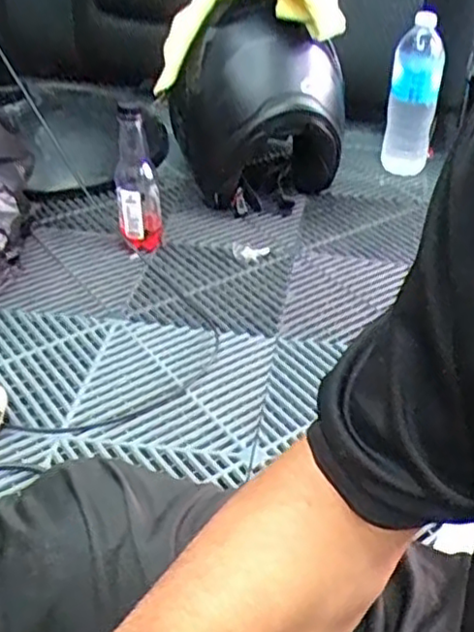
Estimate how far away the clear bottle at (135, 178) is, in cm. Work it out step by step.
Edge pixels: (128, 103), (143, 252)
Actual size: about 19.8 cm
Size in pixels = sqrt((143 - 128)^2 + (252 - 103)^2) = 150 px
Focal length: about 710 px
Depth = focal length * actual size / size in pixels = 710 * 19.8 / 150 = 93.7 cm
